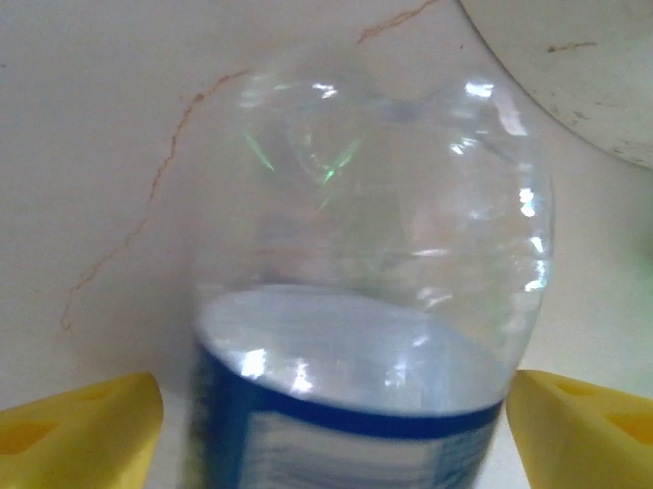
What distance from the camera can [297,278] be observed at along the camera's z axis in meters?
0.103

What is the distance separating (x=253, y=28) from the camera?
0.310 feet

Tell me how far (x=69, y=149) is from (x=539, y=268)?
0.129 m

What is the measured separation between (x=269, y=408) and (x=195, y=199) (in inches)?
2.05

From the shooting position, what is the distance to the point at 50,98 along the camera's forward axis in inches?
3.44

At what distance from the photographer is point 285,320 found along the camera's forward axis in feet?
0.311

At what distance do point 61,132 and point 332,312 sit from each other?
0.242ft

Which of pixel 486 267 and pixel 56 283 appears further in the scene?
pixel 486 267

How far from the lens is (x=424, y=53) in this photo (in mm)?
104

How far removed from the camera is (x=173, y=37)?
3.58 inches

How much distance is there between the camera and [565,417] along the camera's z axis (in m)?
0.072

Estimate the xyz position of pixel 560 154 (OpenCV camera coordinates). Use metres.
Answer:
(0.069, -0.026, 0.117)

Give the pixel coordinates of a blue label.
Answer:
(352,418)

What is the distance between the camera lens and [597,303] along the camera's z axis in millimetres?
127

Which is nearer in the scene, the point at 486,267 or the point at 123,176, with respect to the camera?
the point at 123,176

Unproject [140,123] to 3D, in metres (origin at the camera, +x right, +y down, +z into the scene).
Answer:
(-0.043, -0.028, 0.092)
